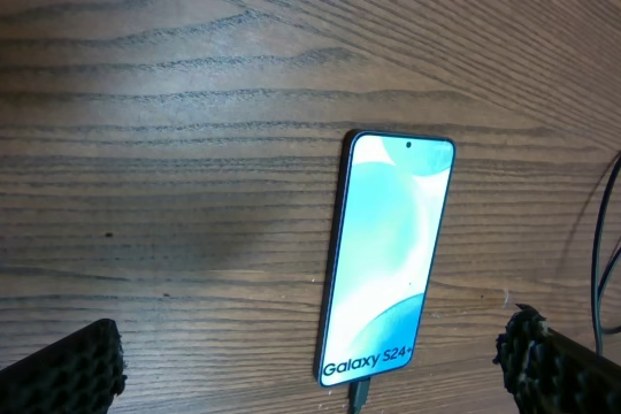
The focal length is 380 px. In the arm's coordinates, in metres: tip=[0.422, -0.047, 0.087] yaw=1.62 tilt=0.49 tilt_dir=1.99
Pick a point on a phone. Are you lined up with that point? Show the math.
Phone: at (397, 165)
Spot straight below the gripper: (210, 227)
Offset right in the picture ≈ 0.101 m
Offset up in the picture ≈ 0.024 m
Picture right, in the arm's axes = (cos(yaw), sin(yaw)) = (cos(1.62), sin(1.62)) = (-0.049, 0.999)
Picture up, in the arm's axes = (-sin(yaw), cos(yaw)) = (-0.999, -0.049)
Move = offset right × picture right + offset up × picture up = 0.101 × (-0.049, 0.999) + 0.024 × (-0.999, -0.049) = (-0.029, 0.100) m
Target = tip + move = (0.422, -0.047) + (-0.029, 0.100) = (0.393, 0.053) m
Distance to move = √((-0.029)² + 0.100²) = 0.104 m
Lined up (within 0.02 m)? 0.104 ≥ 0.02, so no
